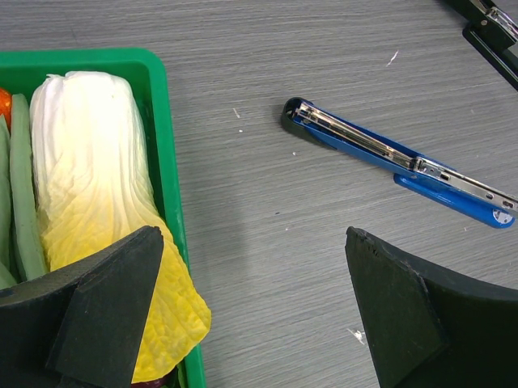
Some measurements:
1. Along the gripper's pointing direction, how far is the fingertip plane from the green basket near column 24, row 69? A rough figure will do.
Along the tool axis, the green basket near column 24, row 69 sits beyond the tool tip by 5in.
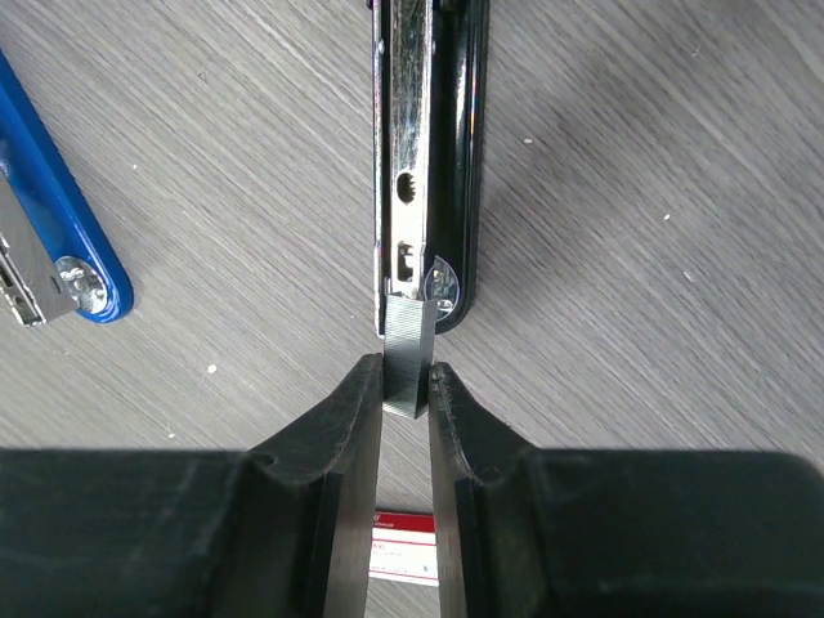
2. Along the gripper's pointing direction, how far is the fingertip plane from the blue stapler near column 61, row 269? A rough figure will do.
Along the tool axis, the blue stapler near column 61, row 269 sits beyond the tool tip by 3in.
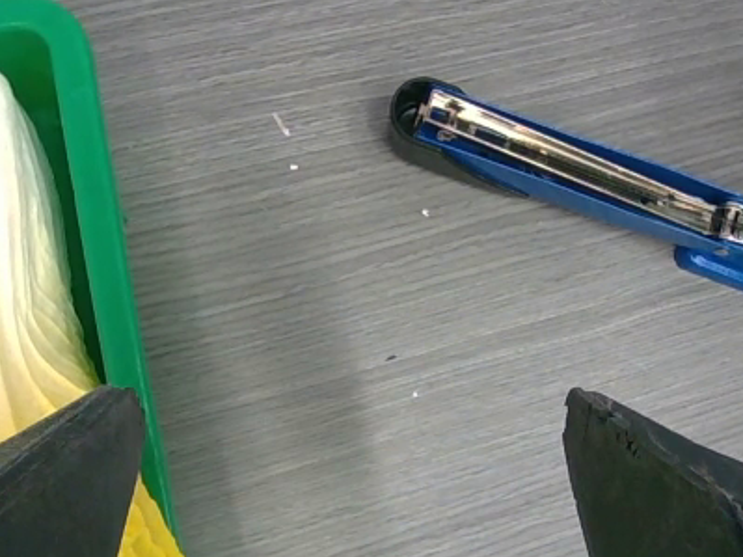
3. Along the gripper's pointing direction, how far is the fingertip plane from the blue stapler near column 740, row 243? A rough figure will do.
Along the tool axis, the blue stapler near column 740, row 243 sits beyond the tool tip by 5in.
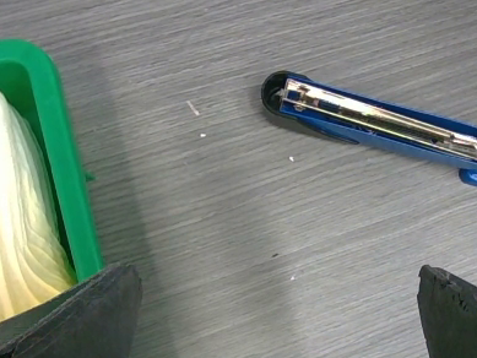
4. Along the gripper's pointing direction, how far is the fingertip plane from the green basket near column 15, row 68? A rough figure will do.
Along the tool axis, the green basket near column 15, row 68 sits beyond the tool tip by 5in.
